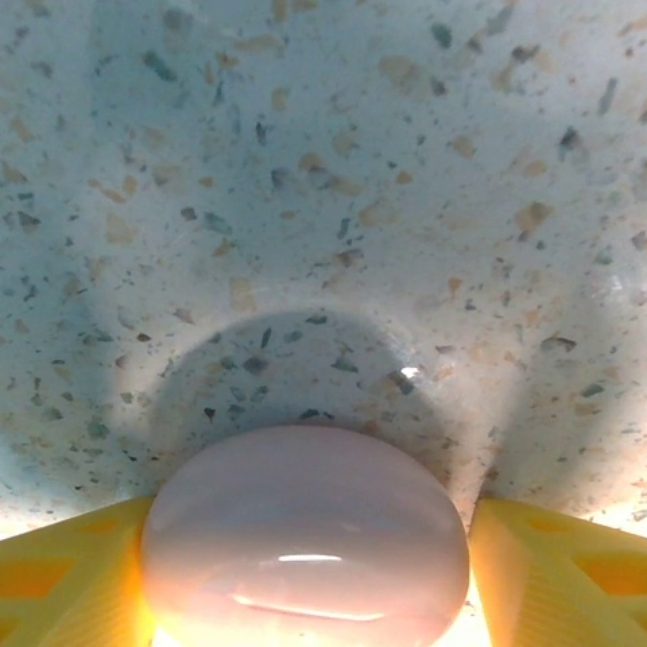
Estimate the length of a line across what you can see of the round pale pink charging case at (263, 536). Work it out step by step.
Real size ≈ 4.7 cm
Edges: (143, 536), (464, 536)
Size in the image = 464 - 143 = 321 px
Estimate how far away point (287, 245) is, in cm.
6.5
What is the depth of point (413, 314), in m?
0.070
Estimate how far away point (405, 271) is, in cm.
6.6
